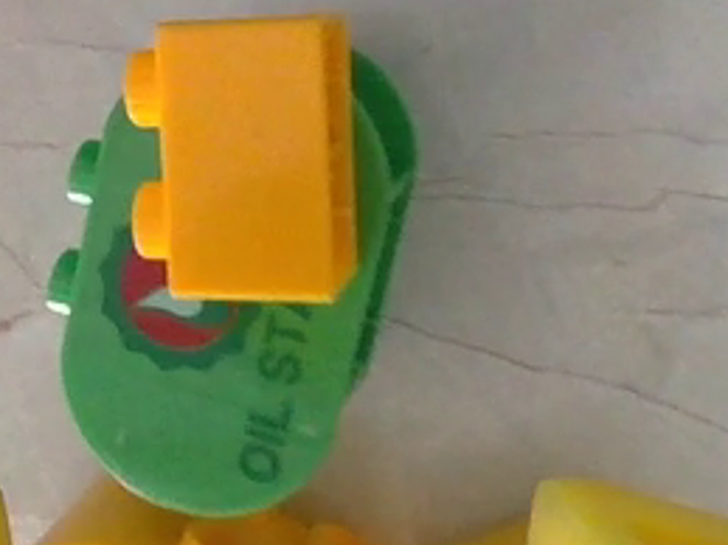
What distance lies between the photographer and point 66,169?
174 mm

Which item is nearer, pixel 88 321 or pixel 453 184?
pixel 88 321

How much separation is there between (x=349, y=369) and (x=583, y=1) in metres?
0.062

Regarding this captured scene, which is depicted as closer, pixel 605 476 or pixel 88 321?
pixel 88 321

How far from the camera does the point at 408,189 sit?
0.526 feet

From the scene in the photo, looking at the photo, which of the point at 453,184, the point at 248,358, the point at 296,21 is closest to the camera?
the point at 296,21

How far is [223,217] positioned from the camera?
12.3cm

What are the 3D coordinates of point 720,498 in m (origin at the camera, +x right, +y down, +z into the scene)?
(0.051, 0.032, 0.170)

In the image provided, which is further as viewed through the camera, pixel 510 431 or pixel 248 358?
pixel 510 431

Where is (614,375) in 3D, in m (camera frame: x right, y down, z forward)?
(0.036, 0.014, 0.168)

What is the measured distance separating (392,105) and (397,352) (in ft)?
0.134

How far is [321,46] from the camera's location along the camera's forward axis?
0.118 m

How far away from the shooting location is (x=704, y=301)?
0.164 metres

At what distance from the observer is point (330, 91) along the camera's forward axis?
0.121m

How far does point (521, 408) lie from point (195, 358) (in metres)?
0.054

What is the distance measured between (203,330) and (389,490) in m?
0.051

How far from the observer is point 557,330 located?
0.168 metres

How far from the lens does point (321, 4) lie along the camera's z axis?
0.161 metres

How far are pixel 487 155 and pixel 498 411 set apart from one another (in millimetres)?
39

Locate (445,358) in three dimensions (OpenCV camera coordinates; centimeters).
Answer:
(1.2, 1.2, 17.2)

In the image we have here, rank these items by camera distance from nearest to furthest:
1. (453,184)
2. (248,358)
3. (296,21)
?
1. (296,21)
2. (248,358)
3. (453,184)

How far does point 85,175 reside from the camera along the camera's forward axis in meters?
0.143

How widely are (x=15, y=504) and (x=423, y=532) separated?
0.070m
